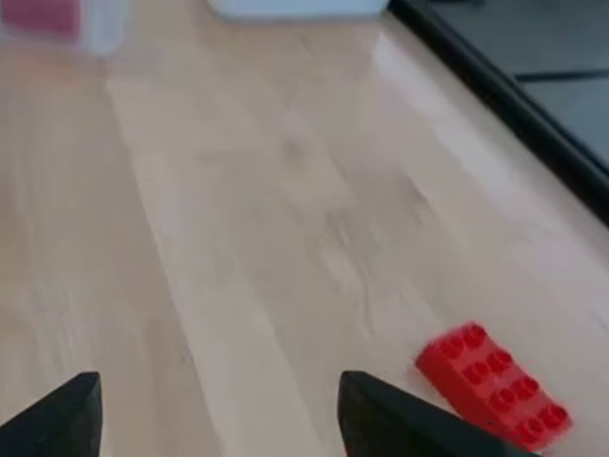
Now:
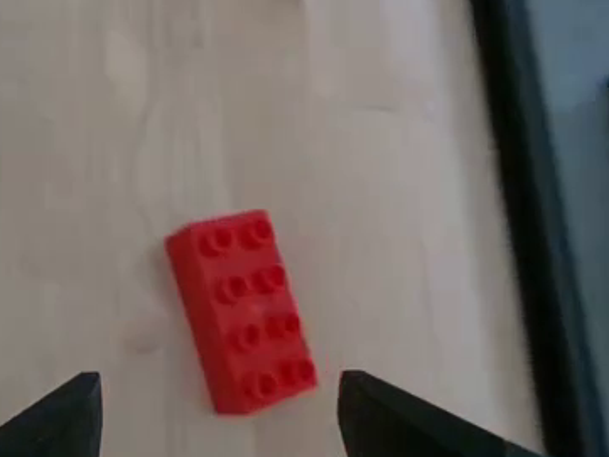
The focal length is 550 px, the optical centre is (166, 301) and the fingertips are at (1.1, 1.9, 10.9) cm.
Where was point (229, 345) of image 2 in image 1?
[495, 408]
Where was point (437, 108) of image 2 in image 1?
[556, 228]
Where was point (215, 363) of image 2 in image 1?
[491, 422]
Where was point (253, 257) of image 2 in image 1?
[481, 348]
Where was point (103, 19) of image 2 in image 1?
[317, 249]
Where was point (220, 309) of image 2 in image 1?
[476, 387]
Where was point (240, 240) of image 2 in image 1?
[467, 341]
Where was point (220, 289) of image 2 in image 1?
[470, 372]
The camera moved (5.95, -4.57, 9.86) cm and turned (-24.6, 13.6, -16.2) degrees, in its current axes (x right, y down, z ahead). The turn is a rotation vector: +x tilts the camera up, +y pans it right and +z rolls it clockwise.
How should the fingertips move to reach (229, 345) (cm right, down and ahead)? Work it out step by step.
Match in image 1: (495, 408)
Lens distortion: small
Without the rotation = (495, 408) rotated by (24.6, -13.6, 16.2) degrees = (328, 233)
Disparity in y = 233 - 345 = -112 px
Pixels from centre = 233 - 301 = -68 px
Depth = (focal length * move down - pixels from centre * move ahead) / disparity = (550 * (-4.57) - (-68) * 9.86) / (-112) = (-2513.5 - (-670.48)) / (-112) = -1843.02 / (-112) = 16.5 cm
Right of the camera = (x - centre x) * depth / focal length = (229 - 166) * 16.5 / 550 = 1.9 cm
Down from the camera = (y - centre y) * depth / focal length = (345 - 301) * 16.5 / 550 = 1.3 cm
From the fingertips = (right, down, depth) - fingertips = (1.9, 1.3, 16.5) - (1.1, 1.9, 10.9) = (0.8, -0.6, 5.6) cm
Is that point where the fingertips would close? no
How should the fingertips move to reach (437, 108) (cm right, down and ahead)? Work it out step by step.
Match in image 1: (556, 228)
Lens distortion: small, but the parallax is too slight for a reliable depth
Depth by eye: about 25.5 cm
Right of the camera = (x - centre x) * depth / focal length = (437 - 166) * 25.5 / 550 = 12.6 cm
Down from the camera = (y - centre y) * depth / focal length = (108 - 301) * 25.5 / 550 = -8.9 cm
From the fingertips = (right, down, depth) - fingertips = (12.6, -8.9, 25.5) - (1.1, 1.9, 10.9) = (11.5, -10.8, 14.6) cm
Is that point where the fingertips would close? no
